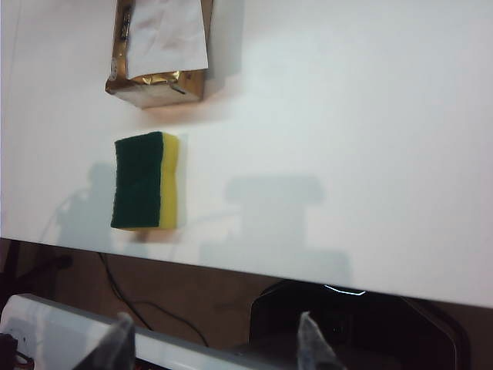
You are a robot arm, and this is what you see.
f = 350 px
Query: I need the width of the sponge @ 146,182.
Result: My estimate is 73 millimeters.
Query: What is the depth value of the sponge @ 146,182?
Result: 371 millimeters.
